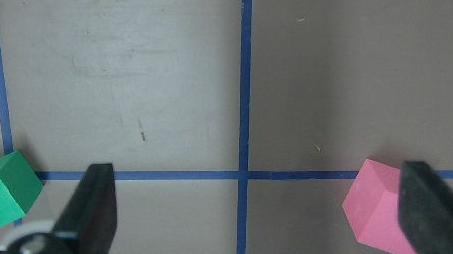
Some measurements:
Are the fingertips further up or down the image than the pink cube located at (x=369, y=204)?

up

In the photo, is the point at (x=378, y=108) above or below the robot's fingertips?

above

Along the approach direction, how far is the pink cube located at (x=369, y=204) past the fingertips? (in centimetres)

about 25.9 cm

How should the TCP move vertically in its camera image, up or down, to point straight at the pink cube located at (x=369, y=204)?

down

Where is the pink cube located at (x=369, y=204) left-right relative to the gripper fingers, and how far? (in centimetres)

12.1 cm right

